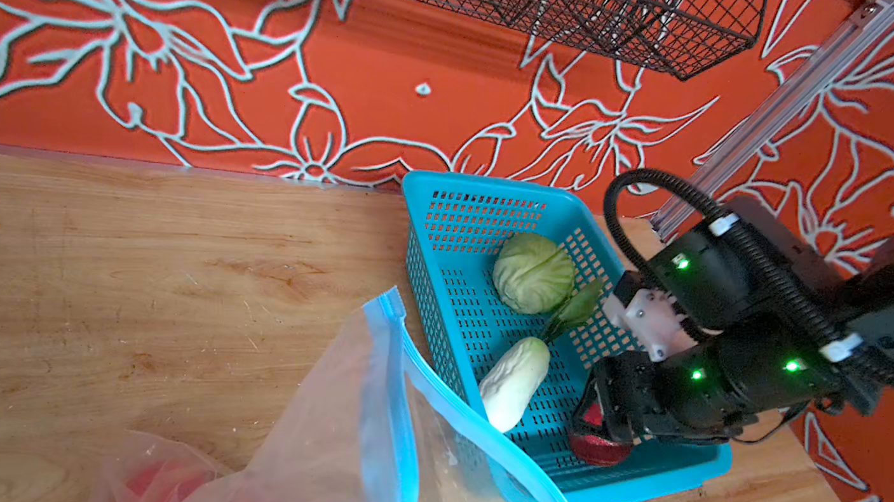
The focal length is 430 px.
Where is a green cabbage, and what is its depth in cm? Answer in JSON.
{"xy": [534, 272], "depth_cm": 50.5}
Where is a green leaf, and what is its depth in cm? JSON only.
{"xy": [579, 306], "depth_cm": 49.7}
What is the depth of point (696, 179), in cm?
79.3
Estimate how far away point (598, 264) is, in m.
0.530
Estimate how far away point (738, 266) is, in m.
0.268
